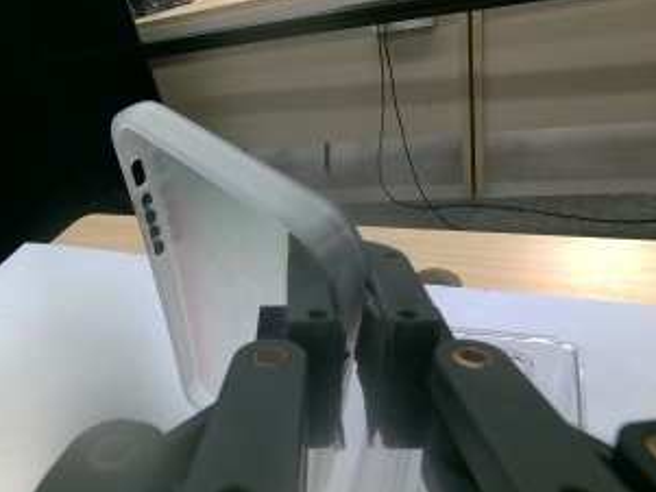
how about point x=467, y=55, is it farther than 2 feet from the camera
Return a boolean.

True

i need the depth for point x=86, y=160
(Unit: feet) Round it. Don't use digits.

Five feet.

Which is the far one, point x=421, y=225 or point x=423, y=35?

Point x=421, y=225.

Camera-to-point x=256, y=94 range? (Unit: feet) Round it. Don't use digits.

Five feet.

